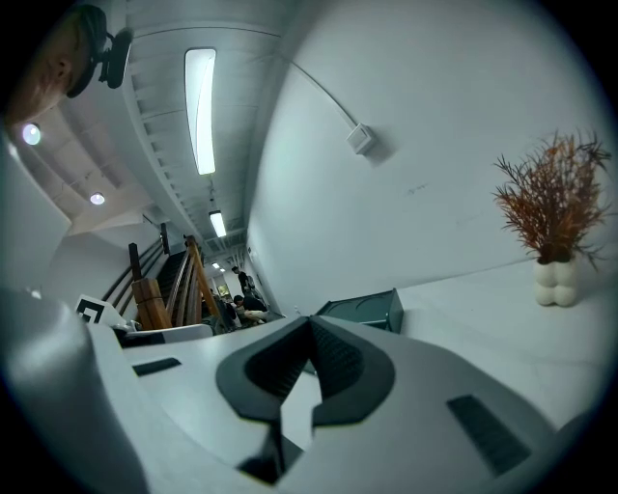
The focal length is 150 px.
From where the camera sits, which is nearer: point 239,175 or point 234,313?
point 239,175

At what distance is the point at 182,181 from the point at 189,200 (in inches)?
19.73

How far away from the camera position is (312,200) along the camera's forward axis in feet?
2.933

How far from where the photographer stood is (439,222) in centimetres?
36.2

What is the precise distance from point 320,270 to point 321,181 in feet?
2.051

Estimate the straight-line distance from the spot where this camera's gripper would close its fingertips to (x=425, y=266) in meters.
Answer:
0.546

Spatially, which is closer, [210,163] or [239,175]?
[210,163]

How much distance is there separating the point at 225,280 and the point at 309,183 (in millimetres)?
4165

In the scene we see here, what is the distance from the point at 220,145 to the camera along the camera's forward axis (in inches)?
56.15

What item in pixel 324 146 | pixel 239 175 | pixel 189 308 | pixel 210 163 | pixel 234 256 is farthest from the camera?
pixel 234 256

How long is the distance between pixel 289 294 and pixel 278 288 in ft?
1.486

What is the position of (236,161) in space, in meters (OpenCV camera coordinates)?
(-1.012, -1.187, 1.815)

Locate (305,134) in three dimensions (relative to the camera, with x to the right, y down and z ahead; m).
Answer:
(-0.006, -0.647, 0.743)

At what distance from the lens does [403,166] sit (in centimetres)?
40.6

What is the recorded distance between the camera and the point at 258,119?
1203 mm

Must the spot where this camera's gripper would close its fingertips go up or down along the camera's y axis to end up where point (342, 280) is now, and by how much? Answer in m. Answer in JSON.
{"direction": "down", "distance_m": 0.173}

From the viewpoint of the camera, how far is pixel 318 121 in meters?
0.627

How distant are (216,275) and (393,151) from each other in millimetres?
4811

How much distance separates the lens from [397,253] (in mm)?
526

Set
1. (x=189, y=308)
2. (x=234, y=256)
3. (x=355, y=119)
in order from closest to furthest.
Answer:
(x=355, y=119) < (x=189, y=308) < (x=234, y=256)

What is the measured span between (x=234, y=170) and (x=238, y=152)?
35.0 centimetres

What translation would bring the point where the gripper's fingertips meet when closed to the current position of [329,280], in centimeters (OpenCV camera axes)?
(16.9, 20.1, 89.8)

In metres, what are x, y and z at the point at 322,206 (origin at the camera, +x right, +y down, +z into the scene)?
(0.089, -0.218, 0.835)

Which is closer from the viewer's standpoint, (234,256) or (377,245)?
(377,245)

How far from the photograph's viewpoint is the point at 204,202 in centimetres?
230.2

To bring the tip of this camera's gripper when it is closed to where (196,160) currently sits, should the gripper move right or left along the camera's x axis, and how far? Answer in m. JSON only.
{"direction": "left", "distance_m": 1.059}

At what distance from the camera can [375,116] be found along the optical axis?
0.404m
